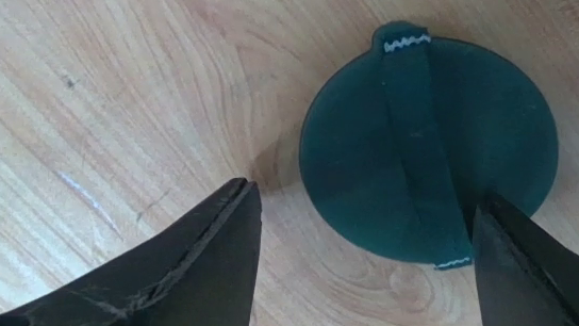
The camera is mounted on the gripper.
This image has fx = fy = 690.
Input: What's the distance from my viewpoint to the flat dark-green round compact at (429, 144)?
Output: 131 millimetres.
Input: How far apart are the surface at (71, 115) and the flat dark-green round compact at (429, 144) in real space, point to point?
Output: 77 millimetres.
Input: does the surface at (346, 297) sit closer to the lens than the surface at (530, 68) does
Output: No.
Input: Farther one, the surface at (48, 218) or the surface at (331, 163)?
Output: The surface at (48, 218).
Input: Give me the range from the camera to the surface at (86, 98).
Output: 151 millimetres.
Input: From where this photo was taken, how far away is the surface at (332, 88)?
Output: 134 millimetres.
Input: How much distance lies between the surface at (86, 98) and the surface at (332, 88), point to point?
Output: 54 millimetres.
